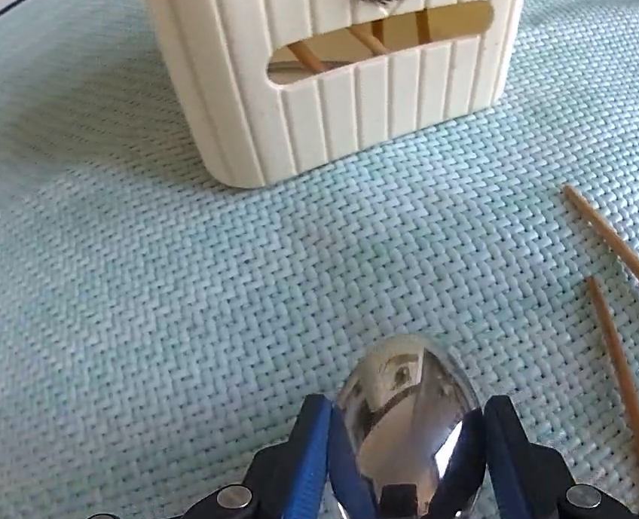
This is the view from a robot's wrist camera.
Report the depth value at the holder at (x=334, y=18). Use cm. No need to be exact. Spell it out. Fifteen centimetres.
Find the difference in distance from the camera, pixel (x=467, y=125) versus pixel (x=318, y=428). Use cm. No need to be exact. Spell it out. Twelve centimetres.
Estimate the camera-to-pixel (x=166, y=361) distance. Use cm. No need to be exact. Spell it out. Seventeen centimetres.
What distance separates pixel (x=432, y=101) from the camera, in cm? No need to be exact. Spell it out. Twenty centimetres.
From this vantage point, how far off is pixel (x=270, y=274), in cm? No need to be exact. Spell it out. Eighteen centimetres.
